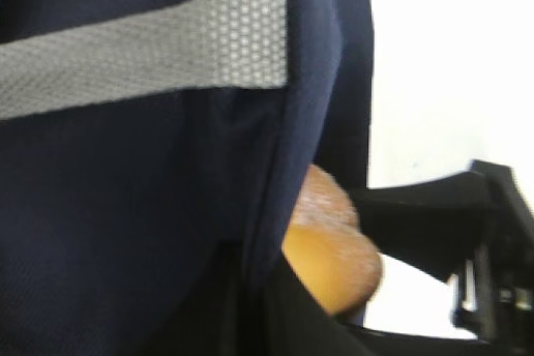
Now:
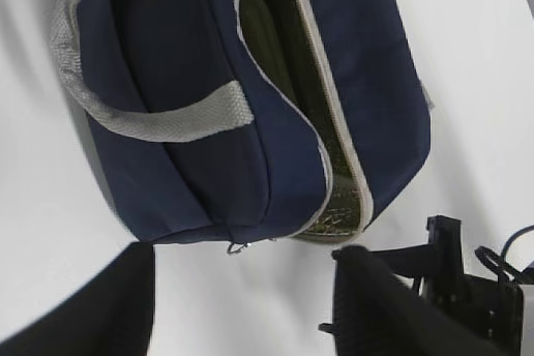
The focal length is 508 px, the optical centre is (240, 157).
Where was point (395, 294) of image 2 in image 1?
on the gripper
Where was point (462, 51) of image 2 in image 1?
out of view
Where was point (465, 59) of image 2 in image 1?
out of view
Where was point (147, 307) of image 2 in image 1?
on the gripper
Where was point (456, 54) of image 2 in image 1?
out of view
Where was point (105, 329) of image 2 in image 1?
on the gripper
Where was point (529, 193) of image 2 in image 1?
out of view
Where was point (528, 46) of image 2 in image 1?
out of view
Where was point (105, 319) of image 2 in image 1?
on the gripper
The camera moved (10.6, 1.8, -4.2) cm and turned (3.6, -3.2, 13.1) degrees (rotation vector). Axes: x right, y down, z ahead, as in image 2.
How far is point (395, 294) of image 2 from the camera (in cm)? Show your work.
Match in image 1: it moves with the camera, so can't triangulate
Depth ≈ 9.3 cm
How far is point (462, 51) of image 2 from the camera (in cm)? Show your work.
Match in image 1: out of view, so can't triangulate
Depth ≈ 61.5 cm
